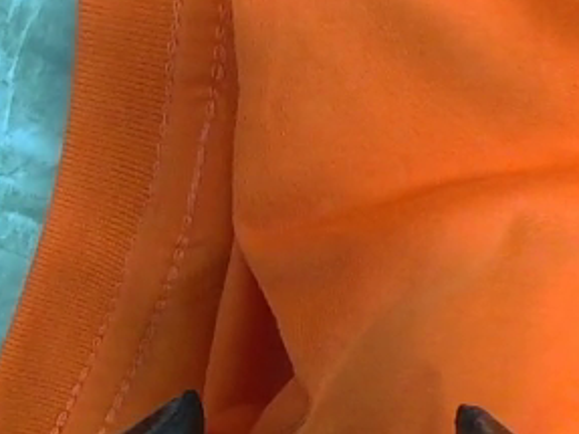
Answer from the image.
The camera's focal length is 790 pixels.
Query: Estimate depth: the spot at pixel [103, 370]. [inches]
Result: 6.2in.
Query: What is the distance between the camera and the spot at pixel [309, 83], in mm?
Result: 146mm.
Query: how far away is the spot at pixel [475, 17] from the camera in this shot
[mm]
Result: 152mm.
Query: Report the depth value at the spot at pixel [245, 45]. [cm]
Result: 14.2cm.
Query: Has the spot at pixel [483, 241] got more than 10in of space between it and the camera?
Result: No.
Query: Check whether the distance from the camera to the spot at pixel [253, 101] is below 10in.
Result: Yes.
